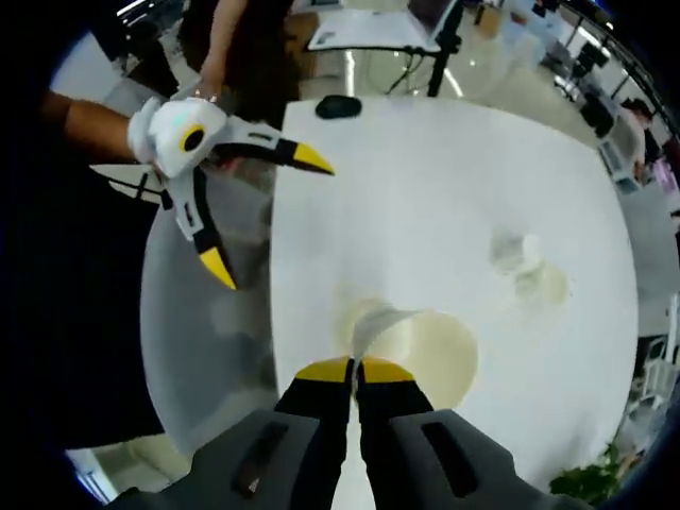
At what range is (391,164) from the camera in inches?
14.80

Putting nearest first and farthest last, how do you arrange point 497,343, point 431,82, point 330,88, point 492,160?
point 497,343
point 492,160
point 431,82
point 330,88

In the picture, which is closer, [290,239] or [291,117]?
[290,239]

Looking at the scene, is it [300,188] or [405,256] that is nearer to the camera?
[405,256]

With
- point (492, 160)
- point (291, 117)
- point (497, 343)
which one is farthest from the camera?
point (291, 117)

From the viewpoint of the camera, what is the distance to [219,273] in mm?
190

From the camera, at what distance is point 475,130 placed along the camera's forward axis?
0.401 metres

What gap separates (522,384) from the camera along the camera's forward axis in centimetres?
27.3

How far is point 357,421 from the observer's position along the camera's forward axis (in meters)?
0.276

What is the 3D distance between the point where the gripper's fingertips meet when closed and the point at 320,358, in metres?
0.206

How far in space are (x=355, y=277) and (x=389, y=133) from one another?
0.293 metres

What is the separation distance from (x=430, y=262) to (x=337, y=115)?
34.7 cm

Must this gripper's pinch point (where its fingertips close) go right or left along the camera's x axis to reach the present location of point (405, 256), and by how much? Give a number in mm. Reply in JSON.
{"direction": "right", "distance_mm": 71}

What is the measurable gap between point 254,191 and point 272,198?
0.133ft

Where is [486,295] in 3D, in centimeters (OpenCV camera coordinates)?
(22.0, 6.1, 31.6)

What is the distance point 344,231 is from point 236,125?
220mm

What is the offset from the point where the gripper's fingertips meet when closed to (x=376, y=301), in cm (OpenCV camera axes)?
(2.6, 0.7, 19.3)

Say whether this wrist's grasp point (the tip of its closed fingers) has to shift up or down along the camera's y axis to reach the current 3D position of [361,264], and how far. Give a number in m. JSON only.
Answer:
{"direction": "up", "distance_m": 0.047}

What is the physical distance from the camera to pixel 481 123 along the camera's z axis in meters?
0.407

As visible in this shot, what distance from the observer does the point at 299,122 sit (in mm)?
410

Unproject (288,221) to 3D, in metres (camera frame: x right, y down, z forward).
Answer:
(-0.101, -0.060, 0.354)

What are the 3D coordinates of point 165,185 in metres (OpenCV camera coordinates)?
(-0.190, -0.075, 0.164)

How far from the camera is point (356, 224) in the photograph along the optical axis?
1.146 ft

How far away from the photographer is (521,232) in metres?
0.341

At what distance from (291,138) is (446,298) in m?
0.410

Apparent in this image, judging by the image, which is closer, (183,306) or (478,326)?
(183,306)

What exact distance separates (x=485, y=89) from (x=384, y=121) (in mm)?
2293
